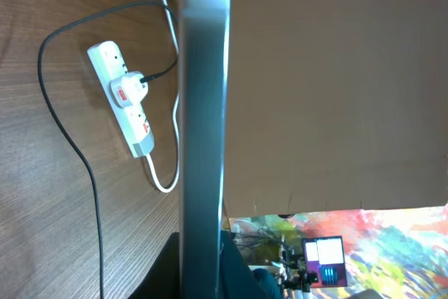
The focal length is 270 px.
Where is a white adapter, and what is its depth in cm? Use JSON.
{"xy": [126, 91], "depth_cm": 42.7}
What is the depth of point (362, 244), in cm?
230.1
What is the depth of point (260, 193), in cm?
91.5
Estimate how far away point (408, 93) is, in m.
0.712
